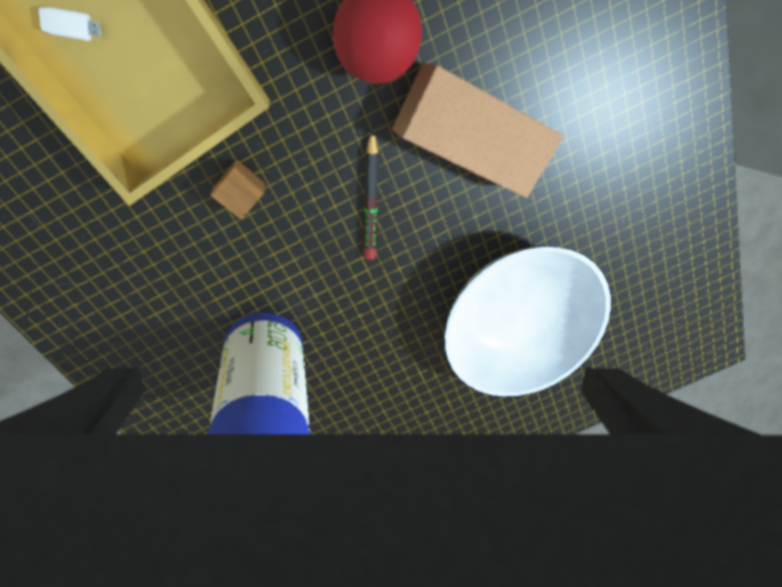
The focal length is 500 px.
To line the gripper up with the plug, it needs to move 18.2 centimeters left.
The sideways correction needed to align the end effector with the pencil is 0.7 centimeters right.
Ignoring sideways offset, the bowl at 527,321 is ahead of the fingertips along the gripper's axis by 32.9 centimeters.
The side of the gripper that the block at 238,189 is on is the left.
The forward offset of the box at 475,129 from the gripper's fingertips along the gripper's pointing direction is 27.6 centimeters.
